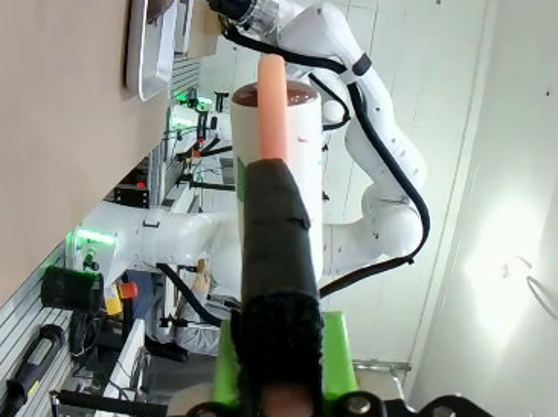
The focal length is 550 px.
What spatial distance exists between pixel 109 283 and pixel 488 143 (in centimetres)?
345.5

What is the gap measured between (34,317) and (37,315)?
0.74 inches

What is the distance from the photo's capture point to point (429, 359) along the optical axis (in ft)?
15.277

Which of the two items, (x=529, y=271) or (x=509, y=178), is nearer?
(x=529, y=271)

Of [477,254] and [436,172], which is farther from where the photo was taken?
[436,172]

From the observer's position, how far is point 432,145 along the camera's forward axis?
435.6cm

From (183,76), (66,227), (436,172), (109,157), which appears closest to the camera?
(66,227)

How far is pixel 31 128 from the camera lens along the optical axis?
1.603 ft

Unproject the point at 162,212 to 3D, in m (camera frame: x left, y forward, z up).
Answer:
(0.249, 1.156, -0.008)

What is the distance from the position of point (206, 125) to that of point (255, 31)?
1572mm

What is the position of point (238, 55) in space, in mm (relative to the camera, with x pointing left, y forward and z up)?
(292, 3862, 1108)

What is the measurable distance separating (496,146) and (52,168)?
3.749 metres

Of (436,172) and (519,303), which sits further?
(436,172)

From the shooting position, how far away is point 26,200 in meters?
0.504

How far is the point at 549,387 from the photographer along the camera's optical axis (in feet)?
8.671

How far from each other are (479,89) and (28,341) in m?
4.071

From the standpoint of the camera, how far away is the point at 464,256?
166.23 inches

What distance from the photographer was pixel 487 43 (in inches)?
160.28

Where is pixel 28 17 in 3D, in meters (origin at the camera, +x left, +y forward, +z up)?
(0.223, 0.436, 0.170)

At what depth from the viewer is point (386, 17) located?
413.1 cm

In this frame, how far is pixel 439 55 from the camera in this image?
417.9 cm

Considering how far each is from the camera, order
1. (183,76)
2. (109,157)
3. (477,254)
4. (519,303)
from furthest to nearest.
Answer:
(477,254)
(519,303)
(183,76)
(109,157)

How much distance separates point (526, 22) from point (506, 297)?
1881 millimetres
